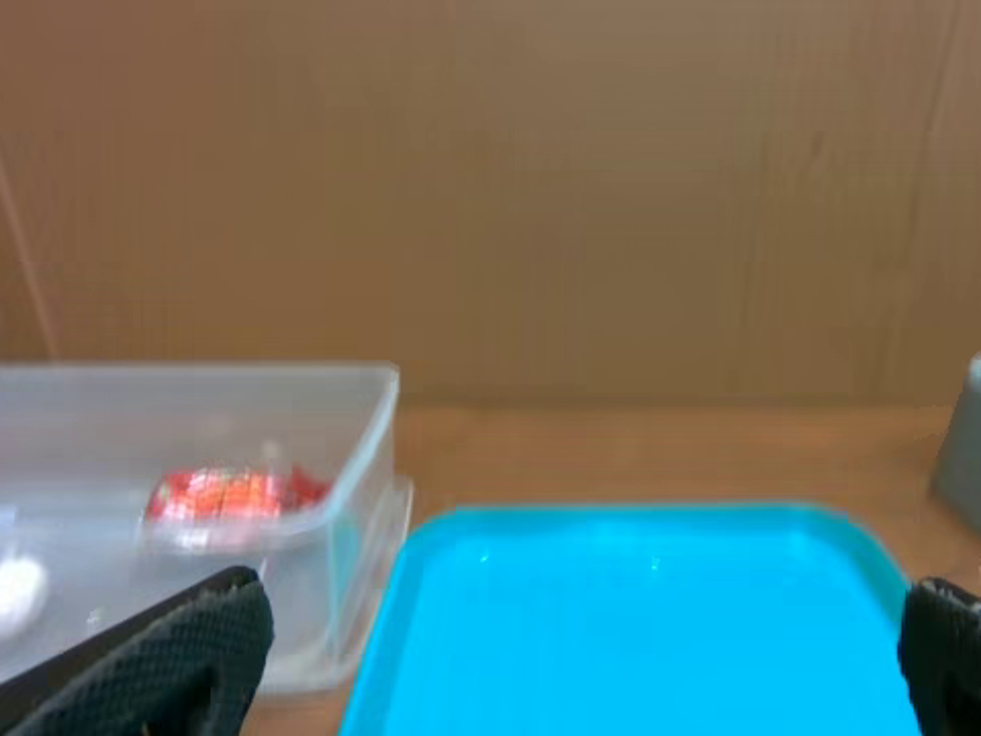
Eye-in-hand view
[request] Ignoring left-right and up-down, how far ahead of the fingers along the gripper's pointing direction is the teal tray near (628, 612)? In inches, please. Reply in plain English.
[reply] The approach-axis offset between the TCP and the teal tray near (628, 612) is 8.2 inches.
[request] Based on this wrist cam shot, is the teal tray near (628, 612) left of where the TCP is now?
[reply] No
